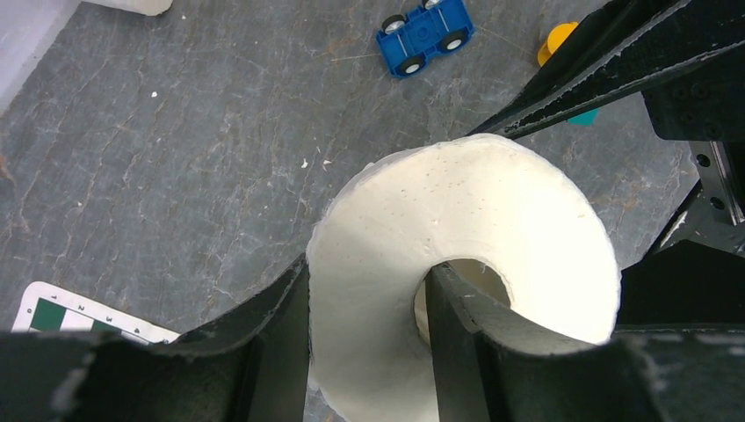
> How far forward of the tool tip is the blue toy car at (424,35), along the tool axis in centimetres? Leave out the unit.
31.3
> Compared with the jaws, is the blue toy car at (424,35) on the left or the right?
right
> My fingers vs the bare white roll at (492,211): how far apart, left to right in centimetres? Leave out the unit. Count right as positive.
3.9
